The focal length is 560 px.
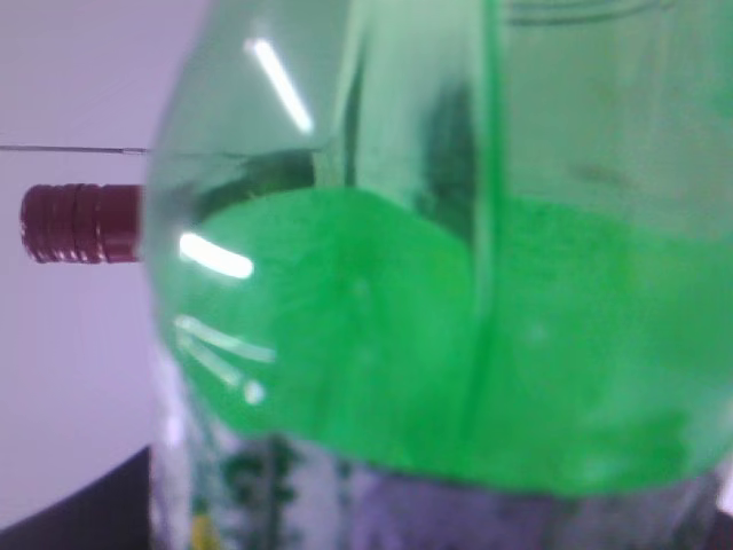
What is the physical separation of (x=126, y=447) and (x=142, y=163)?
23.8 centimetres

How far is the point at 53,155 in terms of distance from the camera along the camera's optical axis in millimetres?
399

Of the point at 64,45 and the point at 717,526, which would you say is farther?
the point at 64,45

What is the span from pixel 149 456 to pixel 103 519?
0.050 feet

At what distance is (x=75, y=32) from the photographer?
380 mm

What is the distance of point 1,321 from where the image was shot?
0.427 meters

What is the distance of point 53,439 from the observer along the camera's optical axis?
46.1 centimetres

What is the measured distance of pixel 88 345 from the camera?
444 millimetres

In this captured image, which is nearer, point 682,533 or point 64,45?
point 682,533

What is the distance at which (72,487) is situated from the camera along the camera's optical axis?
0.475m

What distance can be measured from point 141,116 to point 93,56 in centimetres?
4.7

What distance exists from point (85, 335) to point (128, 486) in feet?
1.359

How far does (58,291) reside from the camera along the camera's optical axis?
0.428 metres

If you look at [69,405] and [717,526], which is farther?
[69,405]

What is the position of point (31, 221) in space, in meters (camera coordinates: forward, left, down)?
(0.200, 0.119, -0.013)

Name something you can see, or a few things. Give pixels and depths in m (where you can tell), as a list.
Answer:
- red cap (79,224): 0.202 m
- green bottle (458,344)

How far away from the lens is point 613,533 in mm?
69

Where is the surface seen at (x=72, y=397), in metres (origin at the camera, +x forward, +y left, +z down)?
(0.454, 0.238, 0.111)
